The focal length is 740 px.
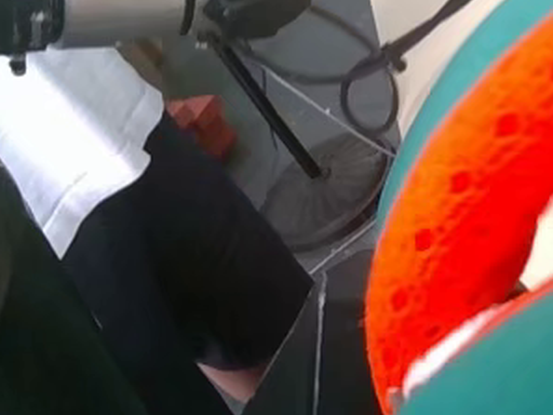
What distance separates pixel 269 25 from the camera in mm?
399

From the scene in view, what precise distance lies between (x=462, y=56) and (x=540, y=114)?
11 mm

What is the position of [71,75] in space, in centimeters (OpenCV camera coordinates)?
(-16.9, -11.0, 64.0)

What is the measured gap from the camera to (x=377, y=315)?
0.07 metres

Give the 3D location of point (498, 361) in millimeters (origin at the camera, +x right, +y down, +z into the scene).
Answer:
(17, 12, 54)

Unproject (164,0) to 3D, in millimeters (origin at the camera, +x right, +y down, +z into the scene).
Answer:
(-53, -100, 370)

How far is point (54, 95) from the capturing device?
24.97 inches

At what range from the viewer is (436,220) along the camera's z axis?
63 mm

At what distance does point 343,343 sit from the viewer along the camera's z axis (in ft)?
0.23

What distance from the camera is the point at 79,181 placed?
66.4cm

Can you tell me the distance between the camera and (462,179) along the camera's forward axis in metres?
0.06

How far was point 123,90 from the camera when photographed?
674 millimetres

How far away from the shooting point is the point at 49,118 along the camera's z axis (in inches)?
25.27
